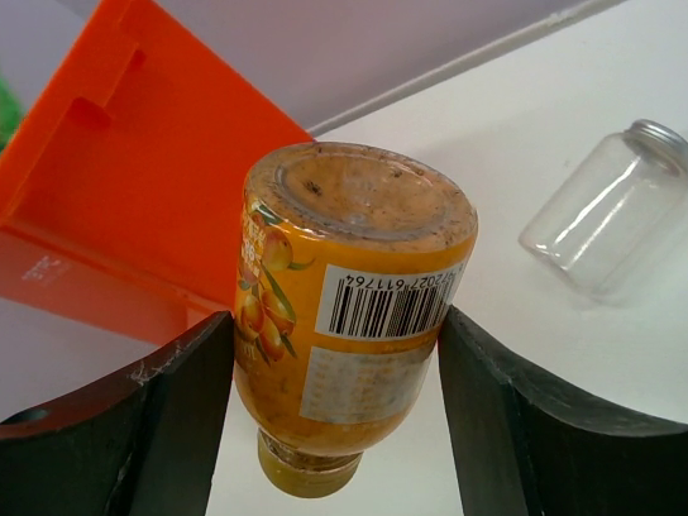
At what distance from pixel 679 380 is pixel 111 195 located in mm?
426

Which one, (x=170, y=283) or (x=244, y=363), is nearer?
(x=244, y=363)

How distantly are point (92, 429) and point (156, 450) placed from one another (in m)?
0.023

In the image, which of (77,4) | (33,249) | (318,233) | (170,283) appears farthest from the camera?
(77,4)

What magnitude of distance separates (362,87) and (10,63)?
542mm

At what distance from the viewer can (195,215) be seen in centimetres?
44.3

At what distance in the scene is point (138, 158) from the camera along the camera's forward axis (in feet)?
1.331

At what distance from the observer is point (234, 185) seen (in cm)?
47.4

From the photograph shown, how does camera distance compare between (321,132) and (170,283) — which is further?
(321,132)

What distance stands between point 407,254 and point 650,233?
1.141ft

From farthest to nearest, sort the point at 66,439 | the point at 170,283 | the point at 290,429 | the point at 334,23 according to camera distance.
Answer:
the point at 334,23 > the point at 170,283 > the point at 290,429 > the point at 66,439

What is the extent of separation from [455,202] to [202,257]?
1.141 feet

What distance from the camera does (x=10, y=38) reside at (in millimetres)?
763

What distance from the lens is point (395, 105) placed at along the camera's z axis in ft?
2.420

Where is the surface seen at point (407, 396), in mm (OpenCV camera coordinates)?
(18, 39, 140)

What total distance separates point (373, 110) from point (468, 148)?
0.275m

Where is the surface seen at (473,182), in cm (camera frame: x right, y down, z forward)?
(14.2, -8.2, 54.3)

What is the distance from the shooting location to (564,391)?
0.084 m

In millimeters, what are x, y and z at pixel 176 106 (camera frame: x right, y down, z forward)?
(-146, -132, 435)

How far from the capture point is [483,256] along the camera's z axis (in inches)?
19.15

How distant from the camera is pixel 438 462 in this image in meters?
0.422

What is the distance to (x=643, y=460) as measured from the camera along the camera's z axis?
0.148 ft
